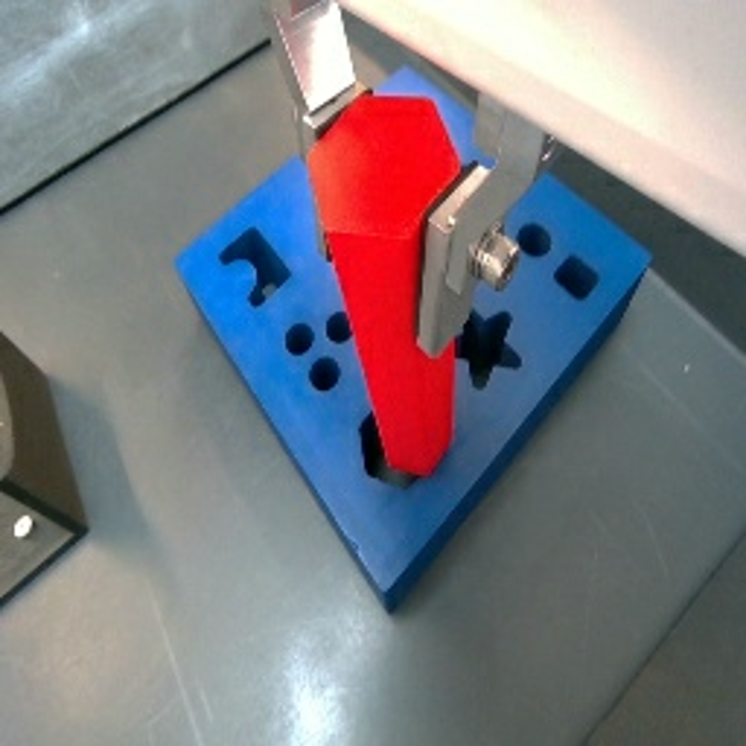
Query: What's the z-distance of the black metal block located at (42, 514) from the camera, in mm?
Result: 270 mm.
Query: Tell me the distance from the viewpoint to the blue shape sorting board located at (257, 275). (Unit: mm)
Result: 358 mm.
